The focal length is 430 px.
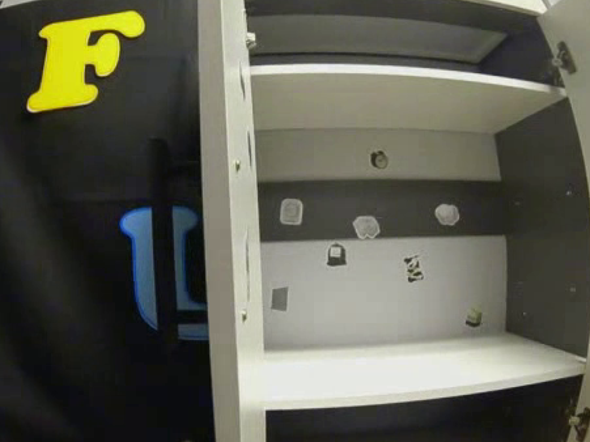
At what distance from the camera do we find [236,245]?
0.222m

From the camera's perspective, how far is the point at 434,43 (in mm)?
699

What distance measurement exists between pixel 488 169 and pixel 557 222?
8.92 inches

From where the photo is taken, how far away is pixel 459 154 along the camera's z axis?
30.31 inches

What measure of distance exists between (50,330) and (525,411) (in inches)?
37.95

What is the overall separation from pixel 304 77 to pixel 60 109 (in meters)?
0.637

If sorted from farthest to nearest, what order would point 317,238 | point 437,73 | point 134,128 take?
point 134,128
point 317,238
point 437,73

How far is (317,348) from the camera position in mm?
676

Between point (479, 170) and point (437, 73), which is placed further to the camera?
point (479, 170)

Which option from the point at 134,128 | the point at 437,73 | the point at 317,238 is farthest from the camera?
the point at 134,128

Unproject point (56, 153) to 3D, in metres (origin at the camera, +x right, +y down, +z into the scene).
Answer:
(-0.519, -0.188, 0.816)

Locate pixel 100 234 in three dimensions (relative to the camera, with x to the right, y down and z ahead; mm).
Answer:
(-406, 25, 809)

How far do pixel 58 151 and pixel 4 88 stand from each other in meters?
0.278

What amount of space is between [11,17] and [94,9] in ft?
0.856

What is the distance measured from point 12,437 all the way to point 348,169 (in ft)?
3.228

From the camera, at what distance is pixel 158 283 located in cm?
80.5

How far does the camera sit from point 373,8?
58.5cm

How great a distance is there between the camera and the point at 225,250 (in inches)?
8.26

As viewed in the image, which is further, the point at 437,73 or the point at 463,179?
the point at 463,179

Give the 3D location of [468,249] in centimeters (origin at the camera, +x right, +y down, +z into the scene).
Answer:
(33.5, 5.1, 75.3)

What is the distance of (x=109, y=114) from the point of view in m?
0.852

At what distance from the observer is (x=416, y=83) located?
0.538 metres

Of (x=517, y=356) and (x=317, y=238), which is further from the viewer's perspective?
(x=317, y=238)
